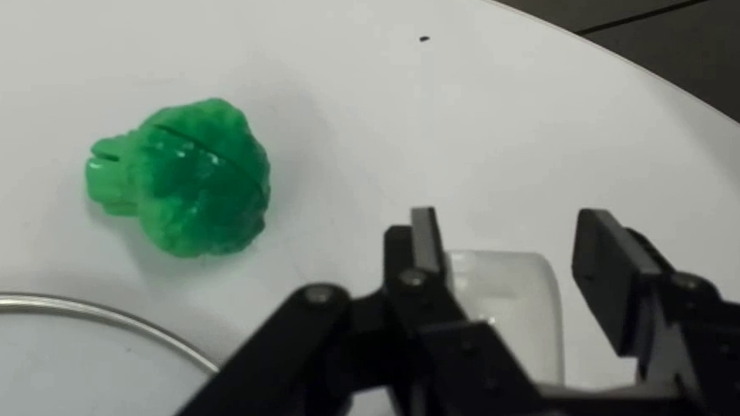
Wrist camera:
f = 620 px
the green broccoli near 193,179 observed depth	7.5 inches
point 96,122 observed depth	9.8 inches
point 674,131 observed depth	10.0 inches
